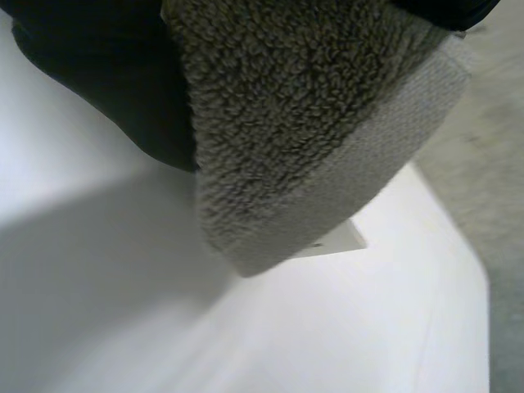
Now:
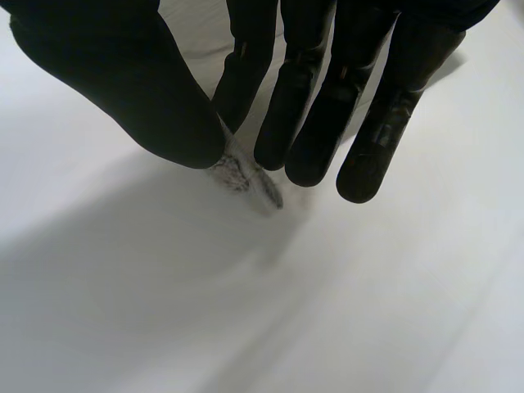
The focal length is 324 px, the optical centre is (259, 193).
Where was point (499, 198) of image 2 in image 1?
[392, 337]
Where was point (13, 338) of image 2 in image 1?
out of view
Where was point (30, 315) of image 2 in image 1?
out of view
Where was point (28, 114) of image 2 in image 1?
out of view
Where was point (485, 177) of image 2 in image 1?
[378, 315]
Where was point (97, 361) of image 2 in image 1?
out of view
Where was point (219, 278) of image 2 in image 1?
out of view
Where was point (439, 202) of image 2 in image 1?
[336, 369]
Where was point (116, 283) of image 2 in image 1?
out of view
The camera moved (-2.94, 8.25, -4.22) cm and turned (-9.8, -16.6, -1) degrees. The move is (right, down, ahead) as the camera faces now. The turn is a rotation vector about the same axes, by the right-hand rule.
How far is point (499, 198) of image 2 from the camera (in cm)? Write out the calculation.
Same point in image 1: (392, 337)
Lens distortion: small
Corrected for the turn = (392, 337) rotated by (9.8, 16.6, 1) degrees = (504, 297)
Parallax in y = 297 - 198 = 99 px
Pixels from centre = 297 - 193 = 104 px
Depth = (focal length * move down - pixels from centre * move ahead) / parallax = (324 * 8.25 - 104 * (-4.22)) / 99 = (2673 - (-438.88)) / 99 = 3111.88 / 99 = 31.4 cm
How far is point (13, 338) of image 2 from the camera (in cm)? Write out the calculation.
Same point in image 1: out of view, so can't triangulate
Estimated depth: about 16.2 cm
